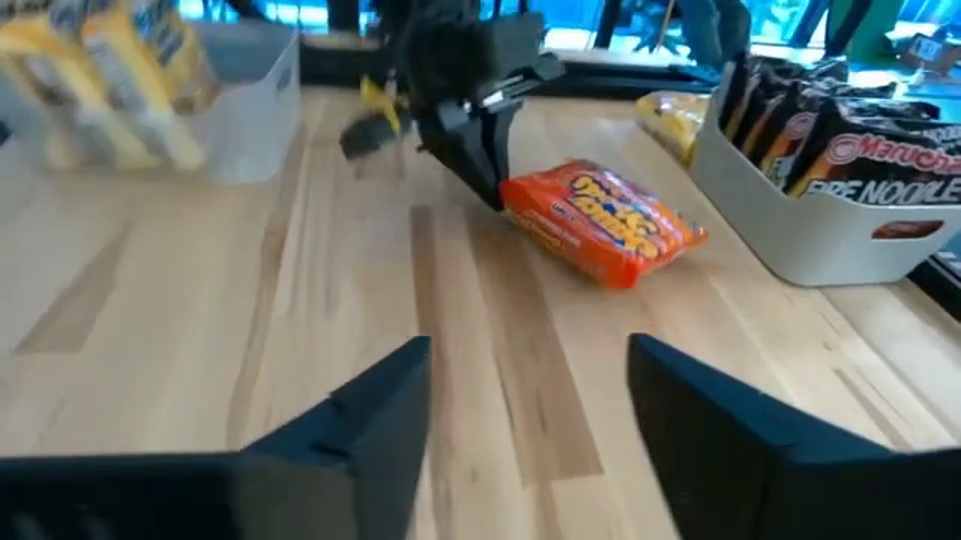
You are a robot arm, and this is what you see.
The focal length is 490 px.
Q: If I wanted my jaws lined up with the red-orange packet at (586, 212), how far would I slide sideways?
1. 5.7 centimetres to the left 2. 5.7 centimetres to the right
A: 2. 5.7 centimetres to the right
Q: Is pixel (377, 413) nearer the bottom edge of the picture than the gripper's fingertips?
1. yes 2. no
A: 1. yes
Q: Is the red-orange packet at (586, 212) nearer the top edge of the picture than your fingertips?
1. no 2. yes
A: 2. yes
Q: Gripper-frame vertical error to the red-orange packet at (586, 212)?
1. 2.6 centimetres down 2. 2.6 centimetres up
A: 1. 2.6 centimetres down
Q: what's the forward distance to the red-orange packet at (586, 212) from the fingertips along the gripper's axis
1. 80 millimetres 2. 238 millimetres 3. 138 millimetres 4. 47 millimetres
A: 2. 238 millimetres
